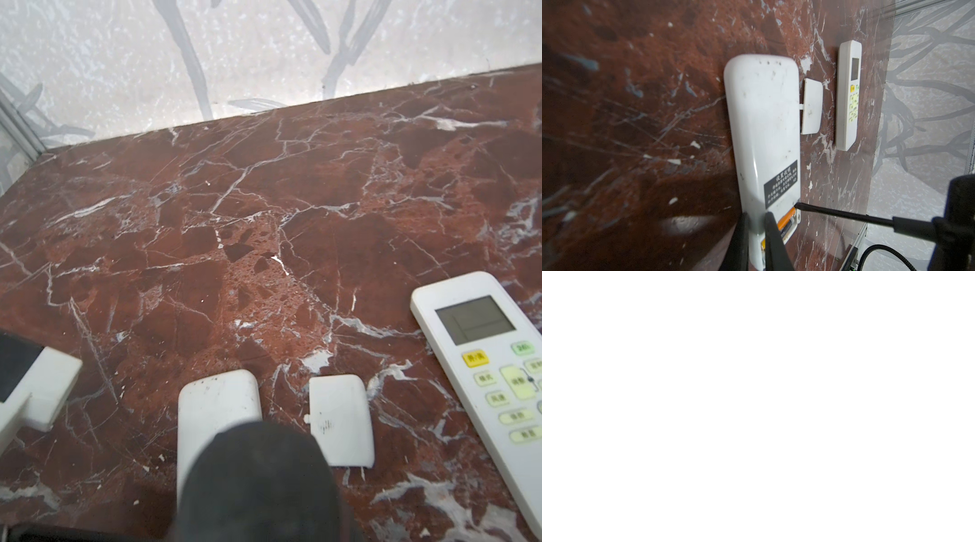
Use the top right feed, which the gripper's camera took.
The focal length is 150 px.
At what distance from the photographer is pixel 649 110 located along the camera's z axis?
0.198 ft

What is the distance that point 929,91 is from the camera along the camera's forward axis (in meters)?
0.503

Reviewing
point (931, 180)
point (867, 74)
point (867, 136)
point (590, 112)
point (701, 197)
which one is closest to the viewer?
point (590, 112)

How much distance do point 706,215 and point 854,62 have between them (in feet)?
0.739

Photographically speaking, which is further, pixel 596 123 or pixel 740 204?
pixel 740 204

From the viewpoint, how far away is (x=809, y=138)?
0.536ft

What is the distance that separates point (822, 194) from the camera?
0.689 ft

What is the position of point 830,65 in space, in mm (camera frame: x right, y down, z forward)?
(85, -77, 179)

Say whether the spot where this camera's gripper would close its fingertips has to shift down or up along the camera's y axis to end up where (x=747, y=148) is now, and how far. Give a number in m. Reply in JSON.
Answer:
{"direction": "up", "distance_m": 0.044}

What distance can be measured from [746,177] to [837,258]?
0.364 m

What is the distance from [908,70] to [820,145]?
24.38 inches

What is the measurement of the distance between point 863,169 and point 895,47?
1.559ft

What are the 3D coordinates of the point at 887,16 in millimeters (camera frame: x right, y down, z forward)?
(360, -307, 421)

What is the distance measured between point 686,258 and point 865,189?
567 millimetres

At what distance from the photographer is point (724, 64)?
0.082m

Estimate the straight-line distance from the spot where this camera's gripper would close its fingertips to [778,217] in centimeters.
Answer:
1.7

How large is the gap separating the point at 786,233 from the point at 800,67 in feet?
0.434

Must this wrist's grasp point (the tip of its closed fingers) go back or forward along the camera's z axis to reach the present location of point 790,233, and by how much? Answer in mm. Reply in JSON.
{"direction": "forward", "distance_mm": 33}

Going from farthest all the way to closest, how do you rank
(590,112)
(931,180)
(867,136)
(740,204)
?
(931,180) → (867,136) → (740,204) → (590,112)

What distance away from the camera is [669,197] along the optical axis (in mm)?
69

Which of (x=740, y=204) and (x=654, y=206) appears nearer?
(x=654, y=206)

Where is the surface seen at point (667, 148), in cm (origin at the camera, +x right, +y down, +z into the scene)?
(-4.0, 0.5, 6.6)

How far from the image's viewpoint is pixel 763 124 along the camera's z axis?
3.27 inches

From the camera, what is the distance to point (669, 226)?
0.232ft

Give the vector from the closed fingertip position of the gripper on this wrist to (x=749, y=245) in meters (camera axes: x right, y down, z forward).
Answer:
(-0.004, 0.014, 0.001)

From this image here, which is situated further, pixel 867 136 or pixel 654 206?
pixel 867 136

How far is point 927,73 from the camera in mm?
506
